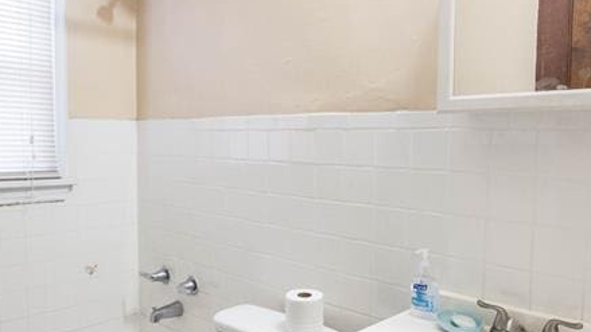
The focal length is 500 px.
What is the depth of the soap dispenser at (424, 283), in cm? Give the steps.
Edges: (424, 249), (424, 316)
Real span ≈ 17.6 cm
Span in the image = 316 - 249 = 67 px
Distance = focal length * real span / span in the image = 500 * 17.6 / 67 = 131.3 cm
